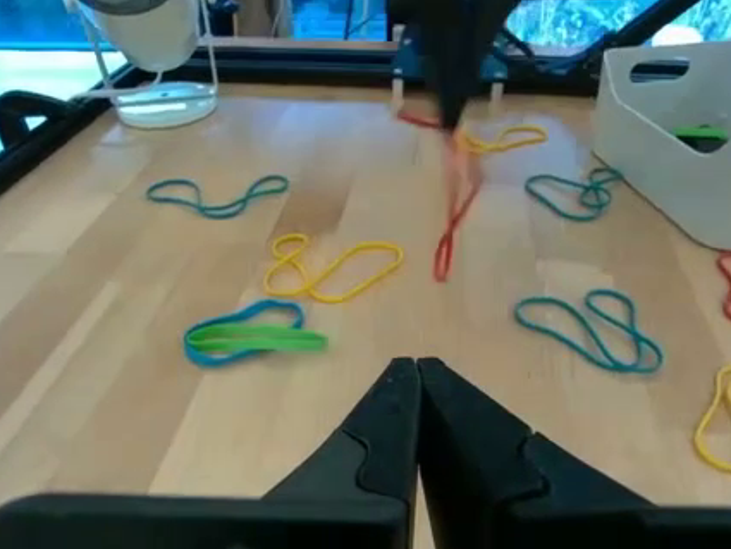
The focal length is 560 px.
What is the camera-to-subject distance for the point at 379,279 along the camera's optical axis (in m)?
0.366

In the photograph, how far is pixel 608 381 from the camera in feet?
0.973

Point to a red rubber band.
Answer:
[453,205]

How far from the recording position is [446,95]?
29.1cm

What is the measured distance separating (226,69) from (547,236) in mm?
439

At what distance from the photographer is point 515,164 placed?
1.616ft

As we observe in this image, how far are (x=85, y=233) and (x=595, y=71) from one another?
1.726ft

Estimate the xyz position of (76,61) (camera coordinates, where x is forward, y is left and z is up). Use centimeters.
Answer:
(333.7, 175.7, 129.6)

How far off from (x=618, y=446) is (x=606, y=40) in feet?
1.524

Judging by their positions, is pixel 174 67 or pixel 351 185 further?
pixel 174 67

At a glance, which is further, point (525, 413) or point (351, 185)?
point (351, 185)

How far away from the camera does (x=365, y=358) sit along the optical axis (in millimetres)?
308

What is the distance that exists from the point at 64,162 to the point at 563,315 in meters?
0.446

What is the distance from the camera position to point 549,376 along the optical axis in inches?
11.80

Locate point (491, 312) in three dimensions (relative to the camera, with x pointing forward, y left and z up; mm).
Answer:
(341, -76, -23)

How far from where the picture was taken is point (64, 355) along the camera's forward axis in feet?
1.018

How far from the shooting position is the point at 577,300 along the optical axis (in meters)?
0.349

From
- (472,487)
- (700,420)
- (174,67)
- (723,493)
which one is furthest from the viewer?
(174,67)
